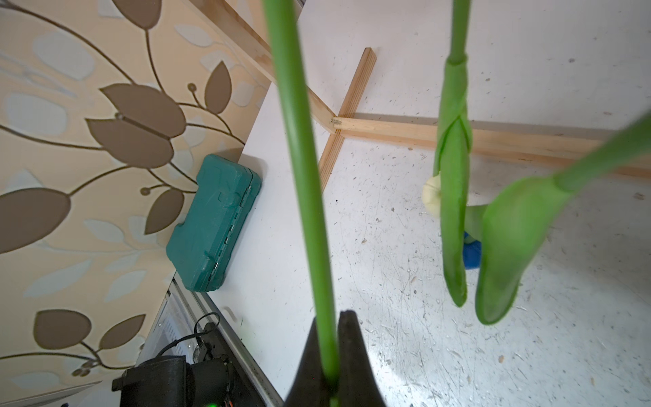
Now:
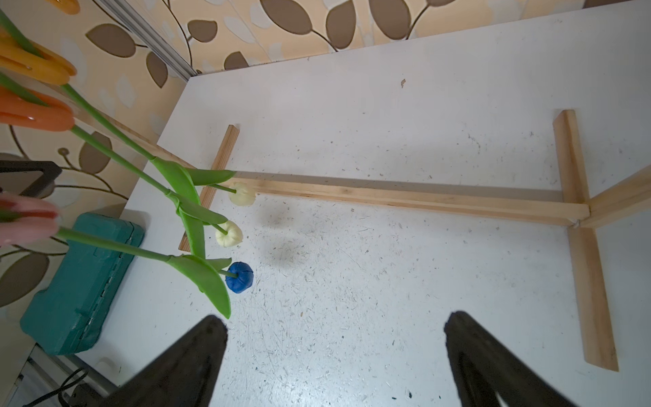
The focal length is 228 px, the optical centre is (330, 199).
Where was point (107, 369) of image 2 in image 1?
[230, 318]
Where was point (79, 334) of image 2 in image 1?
[208, 276]
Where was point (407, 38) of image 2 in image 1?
out of view
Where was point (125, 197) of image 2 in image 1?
[242, 142]
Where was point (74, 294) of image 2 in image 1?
[203, 236]
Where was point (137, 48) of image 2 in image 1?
out of view
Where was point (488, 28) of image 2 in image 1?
out of view
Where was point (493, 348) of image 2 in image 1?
on the gripper
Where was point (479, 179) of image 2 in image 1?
out of view
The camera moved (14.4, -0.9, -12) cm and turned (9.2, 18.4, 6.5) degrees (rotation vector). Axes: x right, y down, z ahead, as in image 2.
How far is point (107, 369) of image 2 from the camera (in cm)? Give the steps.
Same point in image 1: (230, 318)
Lens distortion: small, but non-square pixels can throw off triangulation
Depth: about 42.8 cm
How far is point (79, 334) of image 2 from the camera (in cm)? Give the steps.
Same point in image 1: (208, 276)
Lens distortion: small, but non-square pixels can throw off triangulation
Depth: about 43.3 cm
